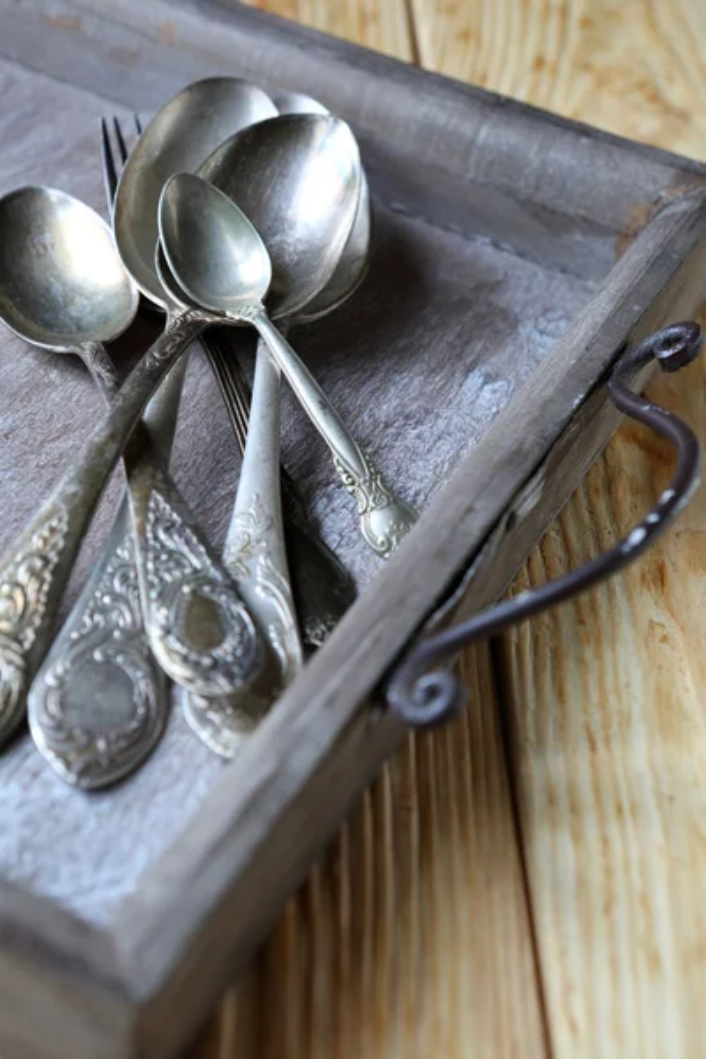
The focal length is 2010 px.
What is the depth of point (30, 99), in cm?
69.3
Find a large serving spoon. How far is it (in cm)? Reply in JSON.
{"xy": [262, 498], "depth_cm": 55.0}
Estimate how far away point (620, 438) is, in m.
0.629
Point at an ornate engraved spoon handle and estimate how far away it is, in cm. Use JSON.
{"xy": [106, 643], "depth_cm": 51.2}
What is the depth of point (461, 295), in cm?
64.2
